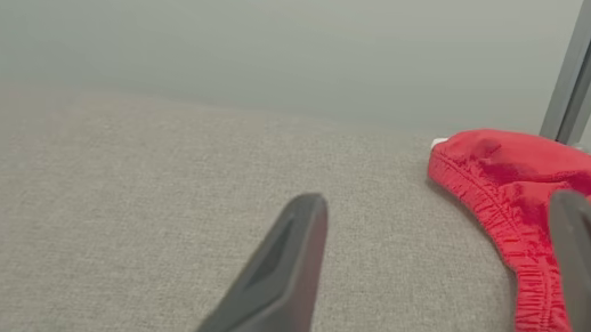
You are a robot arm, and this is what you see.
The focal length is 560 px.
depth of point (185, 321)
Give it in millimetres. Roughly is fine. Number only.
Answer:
250
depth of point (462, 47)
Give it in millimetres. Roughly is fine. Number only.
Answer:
681
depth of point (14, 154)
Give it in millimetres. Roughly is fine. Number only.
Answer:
367
